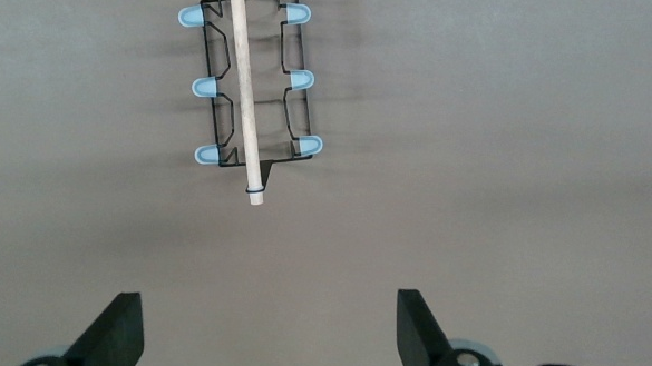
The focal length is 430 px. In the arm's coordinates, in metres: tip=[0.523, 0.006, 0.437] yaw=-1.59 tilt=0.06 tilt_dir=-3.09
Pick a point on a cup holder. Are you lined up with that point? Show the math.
Cup holder: at (205, 88)
Going straight down, the gripper lands at: (290, 132)
Gap right in the image ≈ -0.084 m
Gap up in the image ≈ 0.068 m
Image right, in the arm's axes = (cos(yaw), sin(yaw)) = (cos(-1.59), sin(-1.59)) = (-0.019, -1.000)
Image up, in the arm's axes = (-sin(yaw), cos(yaw)) = (1.000, -0.019)
Move = gap right * image right + gap up * image up = -0.084 * (-0.019, -1.000) + 0.068 * (1.000, -0.019) = (0.070, 0.083) m
Goal = tip + move = (0.523, 0.006) + (0.070, 0.083) = (0.593, 0.089) m
Length of the move = sqrt(0.070^2 + 0.083^2) = 0.109 m
Lined up (within 0.02 m)? 0.109 >= 0.02, so no
